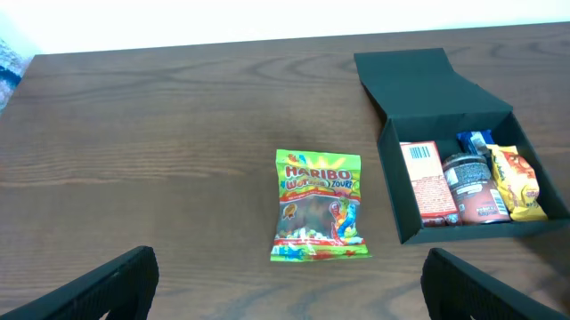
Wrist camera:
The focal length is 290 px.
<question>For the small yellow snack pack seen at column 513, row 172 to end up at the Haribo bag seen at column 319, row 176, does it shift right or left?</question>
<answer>Left.</answer>
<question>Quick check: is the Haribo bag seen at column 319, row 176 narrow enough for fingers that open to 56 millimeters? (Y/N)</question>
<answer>N.</answer>
